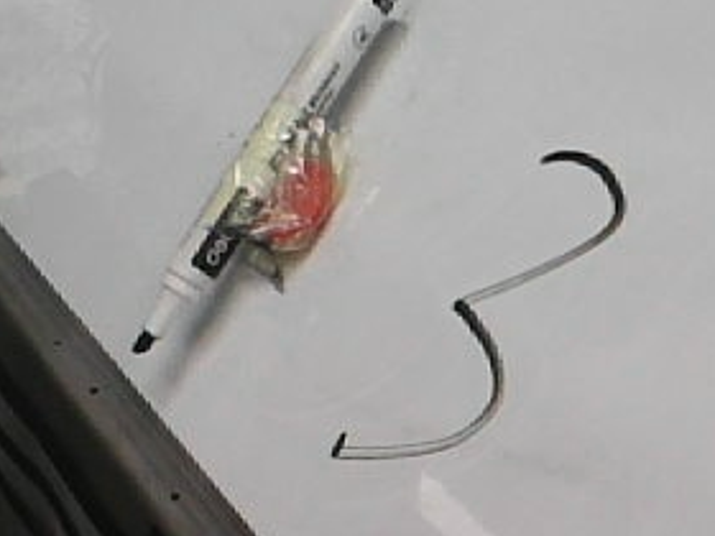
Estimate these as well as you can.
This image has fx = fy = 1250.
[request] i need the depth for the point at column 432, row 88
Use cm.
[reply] Approximately 37.6 centimeters.
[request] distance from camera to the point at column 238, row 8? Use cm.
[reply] I'd say 46.0 centimeters.
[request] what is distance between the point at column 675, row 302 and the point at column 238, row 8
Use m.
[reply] Just about 0.229 meters.
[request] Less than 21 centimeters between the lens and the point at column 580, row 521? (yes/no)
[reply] No
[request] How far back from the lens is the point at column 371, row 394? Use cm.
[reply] Roughly 33.7 centimeters.
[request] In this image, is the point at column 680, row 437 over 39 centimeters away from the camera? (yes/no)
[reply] No
